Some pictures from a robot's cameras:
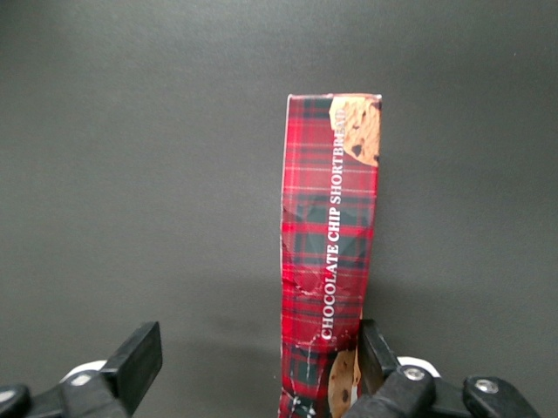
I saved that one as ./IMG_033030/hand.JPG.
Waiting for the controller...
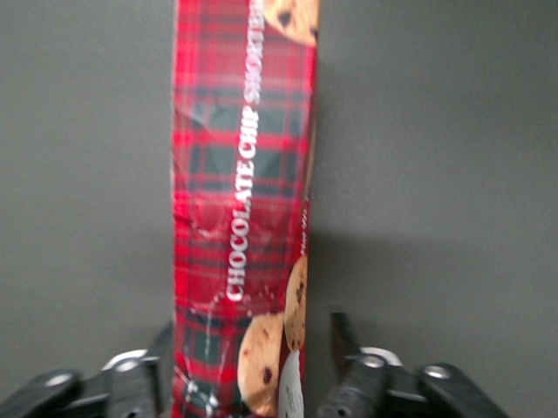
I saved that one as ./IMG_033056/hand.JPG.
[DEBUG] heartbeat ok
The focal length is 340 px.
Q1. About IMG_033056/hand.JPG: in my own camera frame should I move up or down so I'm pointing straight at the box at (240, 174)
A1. up

